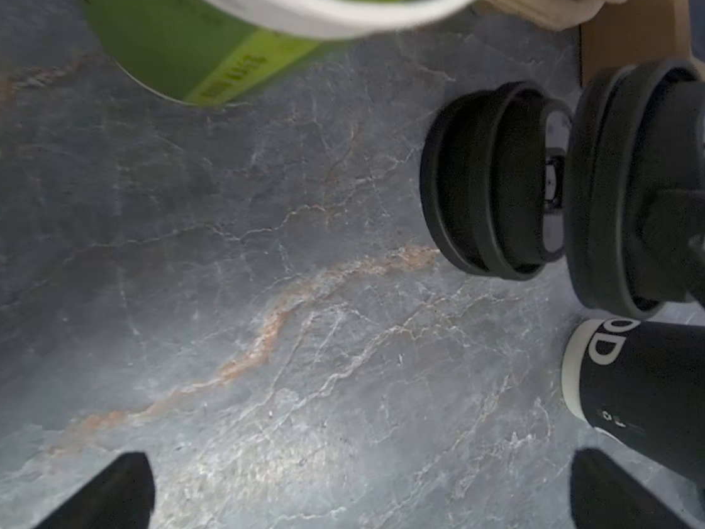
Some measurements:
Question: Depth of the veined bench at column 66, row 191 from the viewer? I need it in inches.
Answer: 5.2 inches

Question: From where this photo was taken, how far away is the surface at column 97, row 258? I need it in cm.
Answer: 13.7 centimeters

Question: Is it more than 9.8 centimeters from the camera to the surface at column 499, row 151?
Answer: Yes

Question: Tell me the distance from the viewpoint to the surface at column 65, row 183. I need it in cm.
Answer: 13.1 centimeters

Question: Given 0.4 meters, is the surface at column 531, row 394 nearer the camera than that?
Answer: Yes

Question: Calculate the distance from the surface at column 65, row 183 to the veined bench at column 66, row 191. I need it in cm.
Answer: 0.2 centimeters

